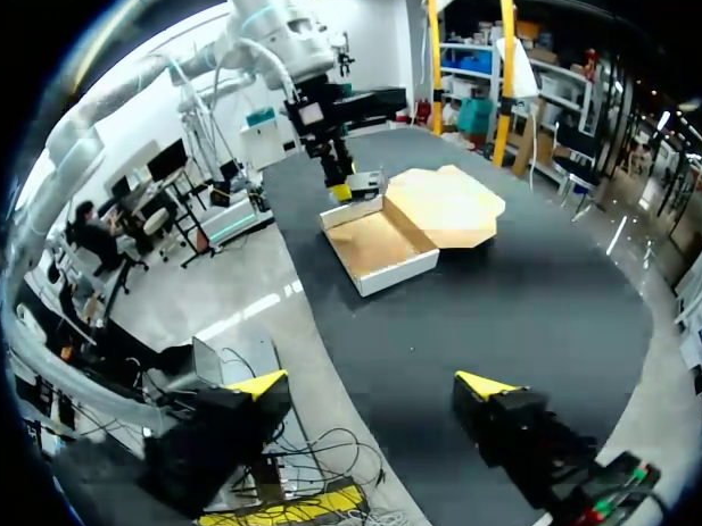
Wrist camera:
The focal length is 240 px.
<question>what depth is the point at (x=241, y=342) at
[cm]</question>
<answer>117.9</answer>
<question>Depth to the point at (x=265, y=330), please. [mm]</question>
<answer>1218</answer>
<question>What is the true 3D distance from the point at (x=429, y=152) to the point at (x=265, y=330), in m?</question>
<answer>1.158</answer>
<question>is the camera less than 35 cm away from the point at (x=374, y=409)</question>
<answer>Yes.</answer>
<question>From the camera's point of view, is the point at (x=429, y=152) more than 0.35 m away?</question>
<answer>Yes.</answer>
